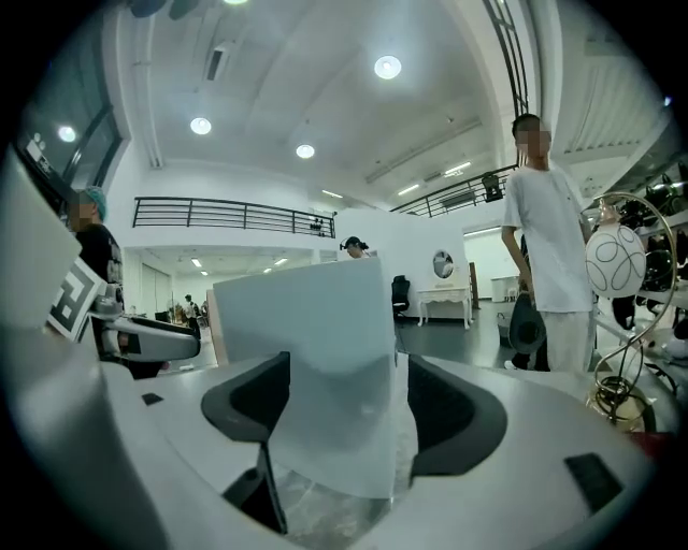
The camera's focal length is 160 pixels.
What's the depth to the spot at column 371, row 141? In m, please.
Answer:
About 4.69 metres
Between the spot at column 357, row 184 and the spot at column 434, row 249, which is further from where the shot was taken?
Answer:
The spot at column 357, row 184
How far is the spot at column 224, row 243 from me, looking through this camera? In m, please.
Answer:
About 3.45 metres
How far into the scene is the spot at column 464, row 302, counting from the camera? In m, please.
Answer:
About 2.51 metres
how far is the spot at column 371, row 141 from the spot at column 434, row 249 in real life
In m, please.
Answer:
About 4.54 metres
Distance of the spot at column 457, row 272 from the lens? In m, please.
Answer:
About 2.89 metres
How far does the spot at column 455, row 319 lie from the point of view of this shot? In m, please.
Answer:
About 2.97 metres
